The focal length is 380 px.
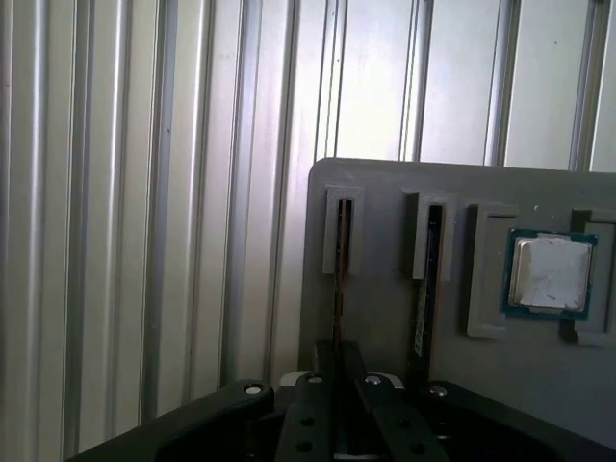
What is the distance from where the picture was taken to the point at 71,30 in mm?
180

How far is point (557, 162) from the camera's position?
173mm

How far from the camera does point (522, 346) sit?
6.78 inches

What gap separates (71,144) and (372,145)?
0.475 feet

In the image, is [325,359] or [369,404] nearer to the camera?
[369,404]

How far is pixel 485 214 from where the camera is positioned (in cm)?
16.1

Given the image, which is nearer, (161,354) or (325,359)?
(325,359)

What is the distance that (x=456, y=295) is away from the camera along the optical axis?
0.171 metres

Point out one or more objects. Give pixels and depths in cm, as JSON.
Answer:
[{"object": "ribbed metal tabletop", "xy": [144, 192], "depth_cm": 18.3}, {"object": "ram", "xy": [340, 289], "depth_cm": 16.6}, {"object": "tray", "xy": [381, 309], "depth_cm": 17.2}, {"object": "CPU", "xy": [549, 271], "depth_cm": 15.8}]

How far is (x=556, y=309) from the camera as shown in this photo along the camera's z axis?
161 millimetres

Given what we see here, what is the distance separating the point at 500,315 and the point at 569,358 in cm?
4.2

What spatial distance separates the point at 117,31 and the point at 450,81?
158 mm

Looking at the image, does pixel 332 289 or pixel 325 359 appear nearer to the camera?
pixel 325 359

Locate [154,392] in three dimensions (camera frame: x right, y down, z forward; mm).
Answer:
(-77, 79, 189)

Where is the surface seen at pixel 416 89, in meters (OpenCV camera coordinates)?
(0.050, -0.067, 0.175)

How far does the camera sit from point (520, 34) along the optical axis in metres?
0.171

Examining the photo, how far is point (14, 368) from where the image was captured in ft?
0.628

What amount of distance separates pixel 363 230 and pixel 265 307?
0.060 metres
